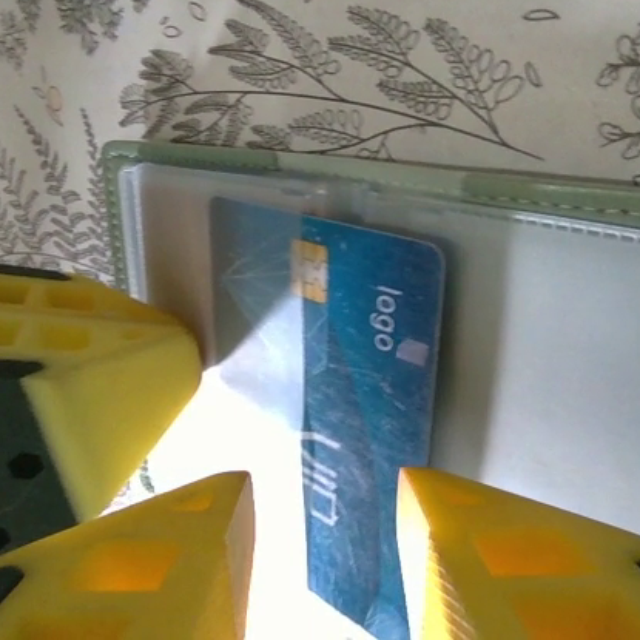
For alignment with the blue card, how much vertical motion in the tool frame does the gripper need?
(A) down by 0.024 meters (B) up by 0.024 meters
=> B
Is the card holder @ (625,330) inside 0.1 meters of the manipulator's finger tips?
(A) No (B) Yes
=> B
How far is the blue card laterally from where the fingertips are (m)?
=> right by 0.007 meters
